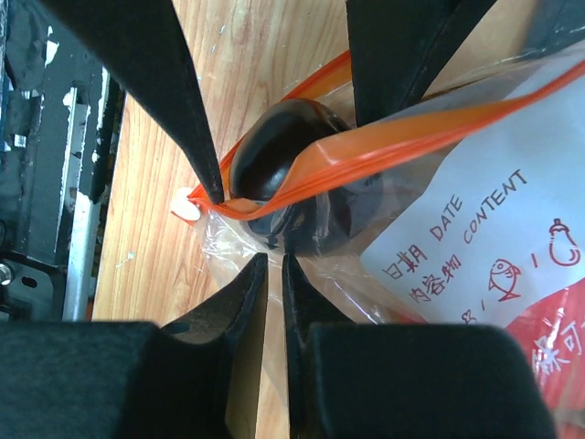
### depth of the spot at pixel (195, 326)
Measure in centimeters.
It's about 7.6 cm away.

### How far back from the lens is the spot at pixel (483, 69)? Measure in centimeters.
Close to 16.1 cm.

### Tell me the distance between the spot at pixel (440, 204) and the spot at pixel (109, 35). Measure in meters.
approx 0.090 m

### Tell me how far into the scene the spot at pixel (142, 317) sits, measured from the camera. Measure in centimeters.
22.1 cm or so.

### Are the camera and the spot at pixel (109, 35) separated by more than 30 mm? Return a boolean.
true

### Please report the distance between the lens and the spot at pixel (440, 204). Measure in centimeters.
10.2 cm or so.

